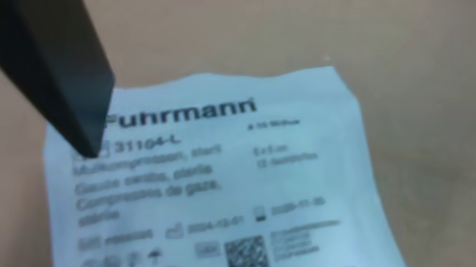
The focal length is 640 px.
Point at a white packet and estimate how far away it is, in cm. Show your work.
Pixel: (239, 251)
Edge pixels: (53, 256), (390, 230)
Span in the image = sqrt((390 - 53)^2 + (256 - 230)^2) = 338 px
Actual span: about 7.0 cm
Depth = focal length * actual span / span in the image = 640 * 7.0 / 338 = 13.3 cm
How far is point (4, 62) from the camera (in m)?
0.091
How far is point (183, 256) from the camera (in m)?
0.131
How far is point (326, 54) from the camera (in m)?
0.196
